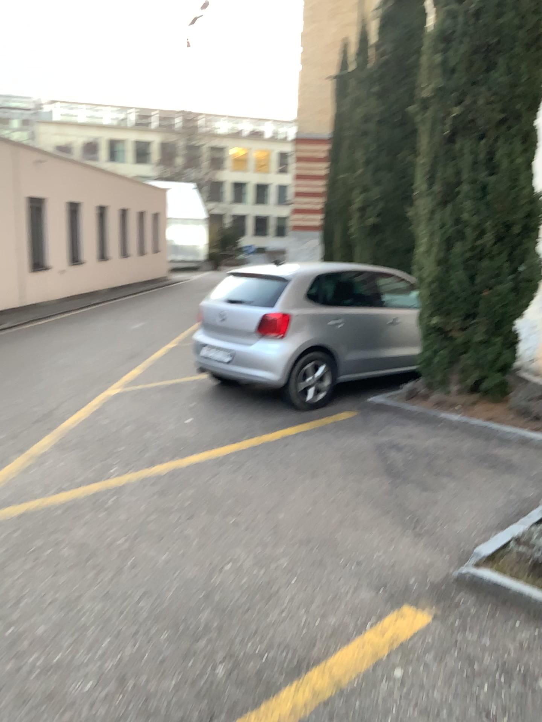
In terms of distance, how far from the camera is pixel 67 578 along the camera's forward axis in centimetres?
293

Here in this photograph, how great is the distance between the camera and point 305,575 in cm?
300

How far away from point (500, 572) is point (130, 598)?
1.77 meters

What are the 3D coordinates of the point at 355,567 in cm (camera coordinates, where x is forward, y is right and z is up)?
(308, 44, -109)

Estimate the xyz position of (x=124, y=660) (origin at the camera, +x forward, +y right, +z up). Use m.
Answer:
(2.35, -0.57, -1.20)

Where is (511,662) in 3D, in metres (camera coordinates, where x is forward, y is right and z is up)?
(2.39, 0.95, -1.23)

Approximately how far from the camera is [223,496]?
156 inches

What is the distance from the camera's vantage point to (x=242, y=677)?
225 cm

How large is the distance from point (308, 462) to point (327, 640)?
2255mm

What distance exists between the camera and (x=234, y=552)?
3211 millimetres

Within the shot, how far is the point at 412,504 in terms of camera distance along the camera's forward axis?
3875 millimetres

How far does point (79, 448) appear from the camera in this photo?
488cm

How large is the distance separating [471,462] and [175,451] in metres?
2.36

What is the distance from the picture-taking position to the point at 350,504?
387 centimetres

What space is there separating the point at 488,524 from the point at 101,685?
7.73 ft

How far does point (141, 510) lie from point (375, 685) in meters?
1.90

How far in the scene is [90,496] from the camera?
393 cm
